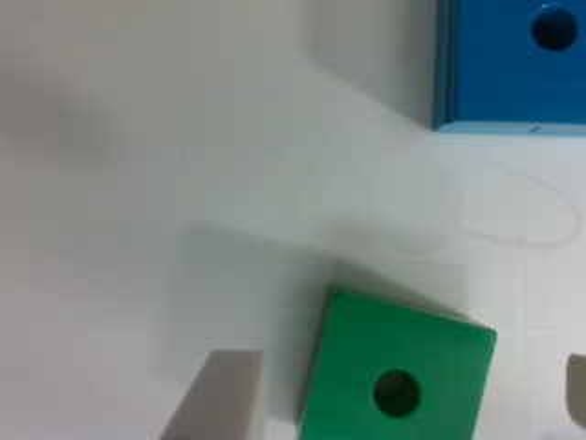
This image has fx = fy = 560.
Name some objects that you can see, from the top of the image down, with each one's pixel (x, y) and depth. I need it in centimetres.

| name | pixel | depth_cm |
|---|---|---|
| blue block | [504, 66] | 20.1 |
| green block | [383, 371] | 19.9 |

